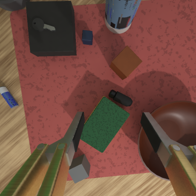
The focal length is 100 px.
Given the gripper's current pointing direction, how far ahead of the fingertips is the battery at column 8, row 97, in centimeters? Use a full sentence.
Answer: To be level with the battery at column 8, row 97, the gripper must still advance 9.1 centimeters.
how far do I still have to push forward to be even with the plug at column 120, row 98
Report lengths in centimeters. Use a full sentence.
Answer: In the pointing direction, the distance still to close between the jaws and the plug at column 120, row 98 is 8.9 centimeters.
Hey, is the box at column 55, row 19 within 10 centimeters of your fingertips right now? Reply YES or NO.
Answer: NO
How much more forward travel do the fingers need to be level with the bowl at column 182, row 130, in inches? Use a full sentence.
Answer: The remaining forward travel before the fingers are even with the bowl at column 182, row 130 is 3.2 inches.
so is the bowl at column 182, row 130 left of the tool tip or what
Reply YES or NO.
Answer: NO
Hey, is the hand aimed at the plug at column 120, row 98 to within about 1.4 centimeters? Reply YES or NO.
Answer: NO
